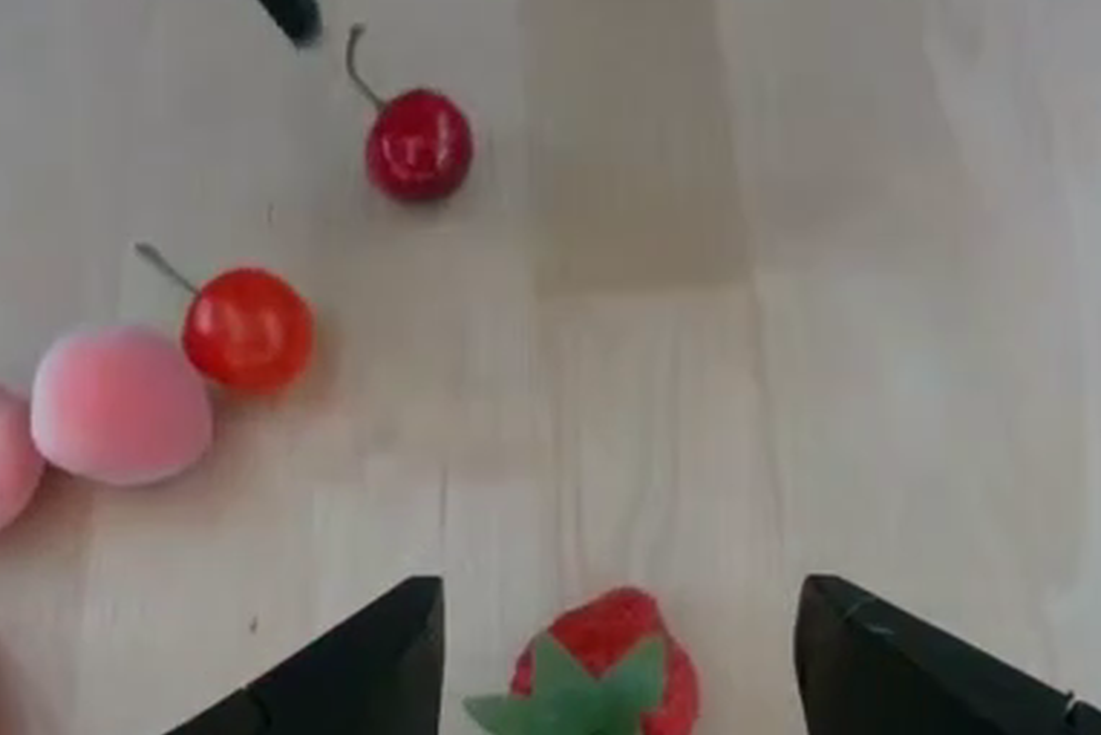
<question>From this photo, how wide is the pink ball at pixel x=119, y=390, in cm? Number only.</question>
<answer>3.1</answer>
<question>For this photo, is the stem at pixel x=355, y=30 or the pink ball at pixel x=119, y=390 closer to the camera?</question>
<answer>pink ball</answer>
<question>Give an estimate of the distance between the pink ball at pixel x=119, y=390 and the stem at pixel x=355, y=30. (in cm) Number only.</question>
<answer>11.4</answer>
